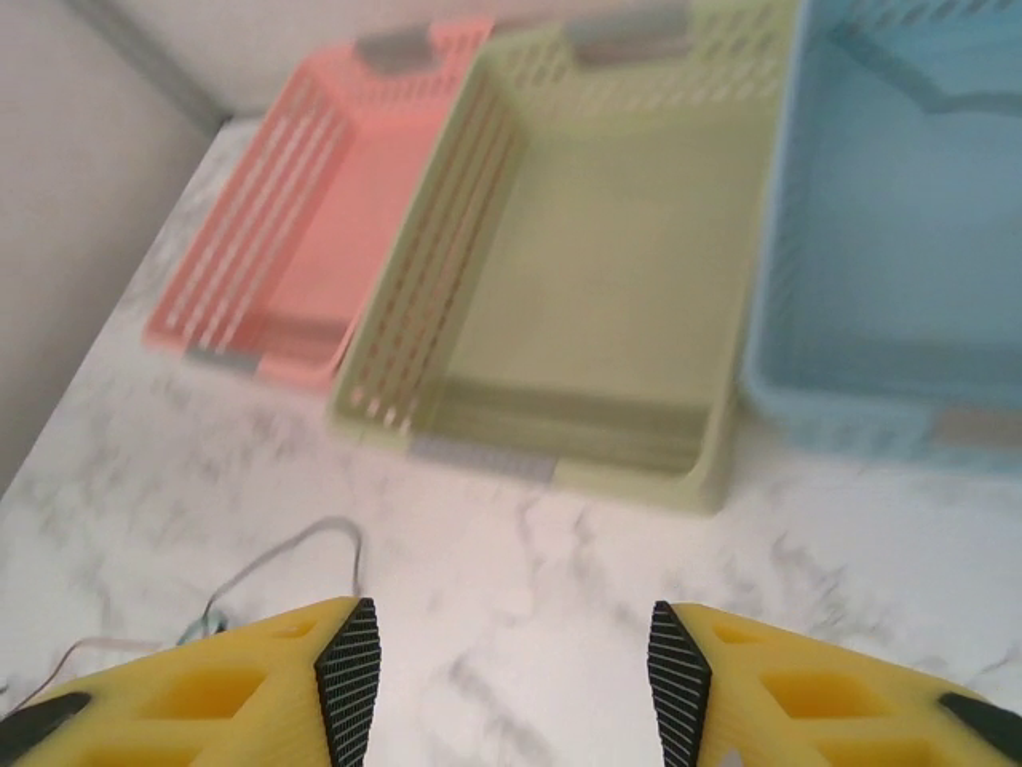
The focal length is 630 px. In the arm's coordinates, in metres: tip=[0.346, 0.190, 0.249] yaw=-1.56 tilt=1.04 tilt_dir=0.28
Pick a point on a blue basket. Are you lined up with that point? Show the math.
Blue basket: pixel (885, 350)
Going straight down, the gripper lands at: (736, 709)
Gap right in the picture ≈ 0.099 m
Gap up in the picture ≈ 0.156 m
Picture right, in the arm's axes = (cos(yaw), sin(yaw)) = (cos(-1.56), sin(-1.56)) = (0.011, -1.000)
Picture up, in the arm's axes = (-sin(yaw), cos(yaw)) = (1.000, 0.011)
Move = gap right × picture right + gap up × picture up = 0.099 × (0.011, -1.000) + 0.156 × (1.000, 0.011) = (0.157, -0.097) m
New position = tip + move = (0.346, 0.190) + (0.157, -0.097) = (0.503, 0.093) m
Length of the move = √(0.157² + (-0.097)²) = 0.185 m
Lined up (within 0.02 m)? 0.185 ≥ 0.02, so no
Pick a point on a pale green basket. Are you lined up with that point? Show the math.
Pale green basket: pixel (548, 336)
Going straight down, the gripper lands at: (736, 709)
Gap right in the picture ≈ -0.079 m
Gap up in the picture ≈ 0.214 m
Picture right, in the arm's axes = (cos(yaw), sin(yaw)) = (cos(-1.56), sin(-1.56)) = (0.011, -1.000)
Picture up, in the arm's axes = (-sin(yaw), cos(yaw)) = (1.000, 0.011)
Move = gap right × picture right + gap up × picture up = -0.079 × (0.011, -1.000) + 0.214 × (1.000, 0.011) = (0.213, 0.081) m
New position = tip + move = (0.346, 0.190) + (0.213, 0.081) = (0.559, 0.271) m
Length of the move = √(0.213² + 0.081²) = 0.228 m
Lined up (within 0.02 m)? 0.228 ≥ 0.02, so no
